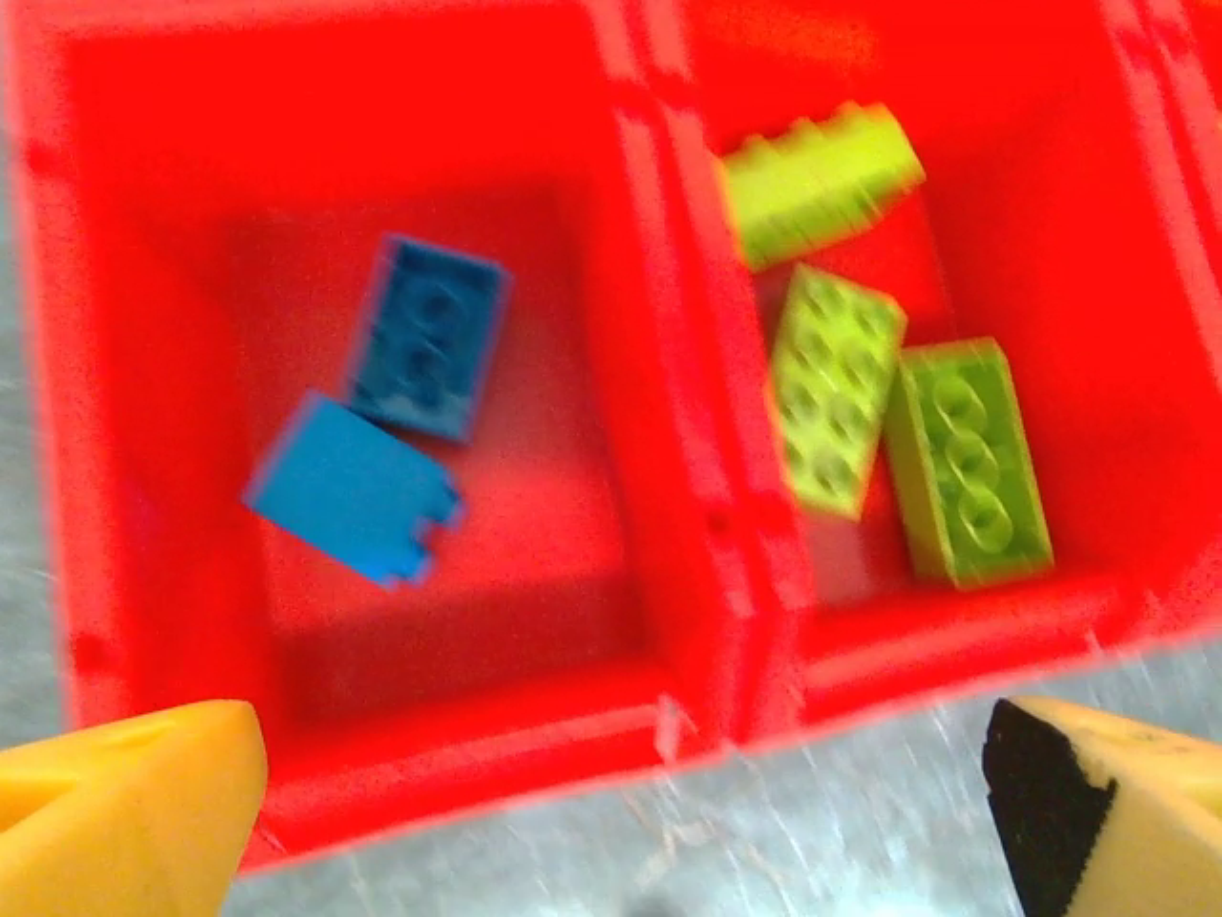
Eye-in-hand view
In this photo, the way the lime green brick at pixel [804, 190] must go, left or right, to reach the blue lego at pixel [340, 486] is left.
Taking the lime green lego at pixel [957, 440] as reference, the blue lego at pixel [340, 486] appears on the left side in the photo.
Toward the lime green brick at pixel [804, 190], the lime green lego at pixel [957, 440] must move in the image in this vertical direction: up.
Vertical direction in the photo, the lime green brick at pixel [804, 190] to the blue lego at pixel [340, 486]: down.
